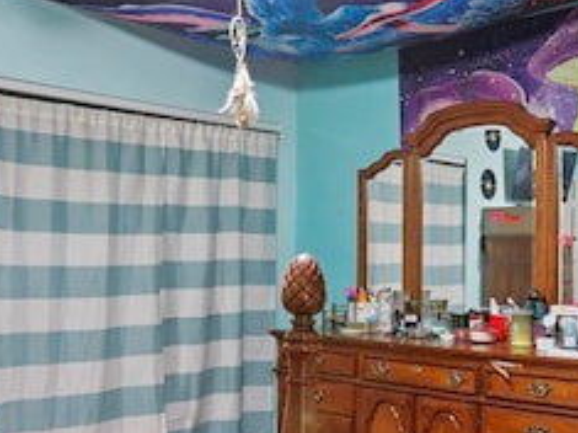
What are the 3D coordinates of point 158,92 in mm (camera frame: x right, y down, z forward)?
(-674, -638, 4186)

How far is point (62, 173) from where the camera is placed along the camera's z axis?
150 inches

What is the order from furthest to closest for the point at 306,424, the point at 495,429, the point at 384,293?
the point at 384,293, the point at 495,429, the point at 306,424

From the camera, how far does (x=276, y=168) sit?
189 inches

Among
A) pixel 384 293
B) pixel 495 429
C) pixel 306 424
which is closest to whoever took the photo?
pixel 306 424

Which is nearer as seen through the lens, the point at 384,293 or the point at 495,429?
the point at 495,429

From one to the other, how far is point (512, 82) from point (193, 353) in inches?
85.4

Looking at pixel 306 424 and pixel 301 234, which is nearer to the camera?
pixel 306 424

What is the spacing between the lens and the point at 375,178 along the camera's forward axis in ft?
14.6

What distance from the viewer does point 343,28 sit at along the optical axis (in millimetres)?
3764

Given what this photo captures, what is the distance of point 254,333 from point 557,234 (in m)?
1.82

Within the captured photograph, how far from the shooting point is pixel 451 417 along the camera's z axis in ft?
11.3

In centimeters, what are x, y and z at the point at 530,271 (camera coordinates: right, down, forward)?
(115, 27, 377)

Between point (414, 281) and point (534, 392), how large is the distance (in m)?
1.15

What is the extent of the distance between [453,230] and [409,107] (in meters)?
0.72

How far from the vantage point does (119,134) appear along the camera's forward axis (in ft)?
13.2

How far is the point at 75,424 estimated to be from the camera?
378cm

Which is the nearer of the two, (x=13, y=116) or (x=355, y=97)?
(x=13, y=116)

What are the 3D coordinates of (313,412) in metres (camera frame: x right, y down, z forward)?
(0.05, 0.40, 1.61)

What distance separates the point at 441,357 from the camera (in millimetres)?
3481

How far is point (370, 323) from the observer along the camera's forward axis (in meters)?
4.14

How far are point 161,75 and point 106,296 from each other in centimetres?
118

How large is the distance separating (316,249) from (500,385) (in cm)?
171
